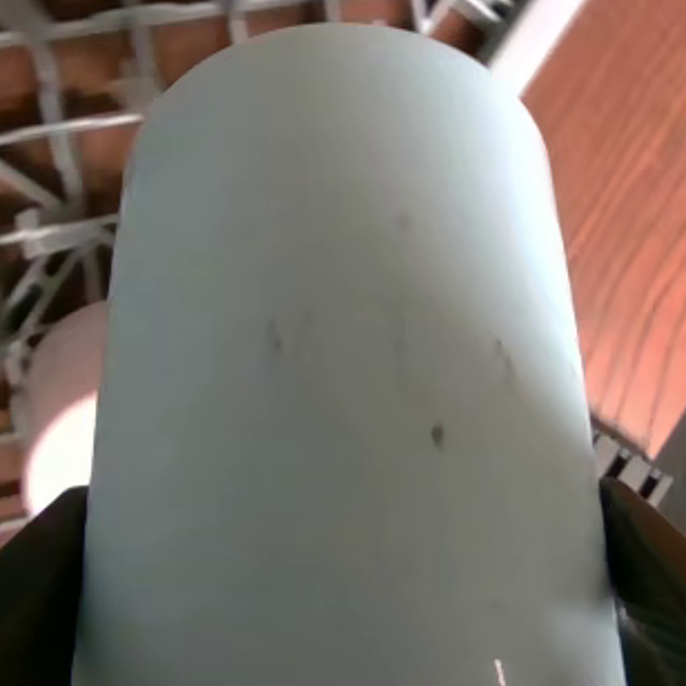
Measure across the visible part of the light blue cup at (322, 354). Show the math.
True size ≈ 6.0 cm
Endpoints: (108, 354), (577, 354)
Size in pixels = 577 − 108 = 469 px
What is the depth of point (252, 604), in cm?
6.8
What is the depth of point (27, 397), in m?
0.251
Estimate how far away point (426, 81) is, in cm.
9.6
